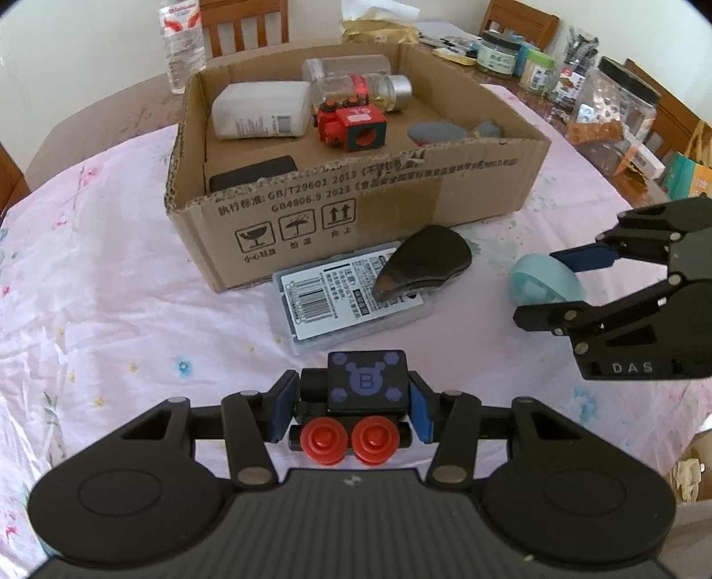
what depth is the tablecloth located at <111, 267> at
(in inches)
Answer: About 8.2 inches.
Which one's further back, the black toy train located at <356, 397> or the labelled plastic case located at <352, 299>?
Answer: The labelled plastic case.
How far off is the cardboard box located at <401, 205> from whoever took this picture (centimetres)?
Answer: About 19.4 centimetres.
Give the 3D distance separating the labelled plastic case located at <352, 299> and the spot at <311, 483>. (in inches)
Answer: About 5.6 inches.
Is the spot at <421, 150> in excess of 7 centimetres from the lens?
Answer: Yes.
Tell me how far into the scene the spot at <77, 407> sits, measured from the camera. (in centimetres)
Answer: About 15.2 centimetres.
